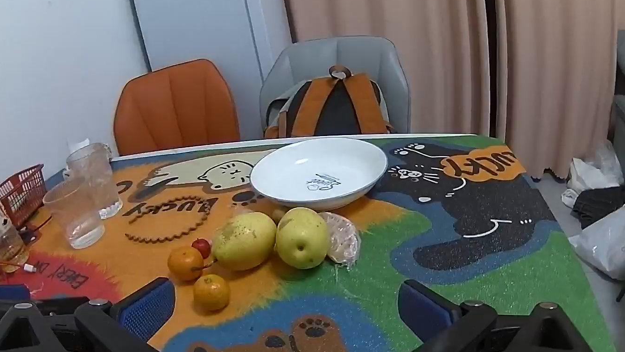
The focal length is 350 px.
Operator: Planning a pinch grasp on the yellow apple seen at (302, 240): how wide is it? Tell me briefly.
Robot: The yellow apple seen at (302, 240): about 2.2 in.
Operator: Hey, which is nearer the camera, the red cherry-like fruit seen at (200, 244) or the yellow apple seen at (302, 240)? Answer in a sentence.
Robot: The yellow apple is nearer.
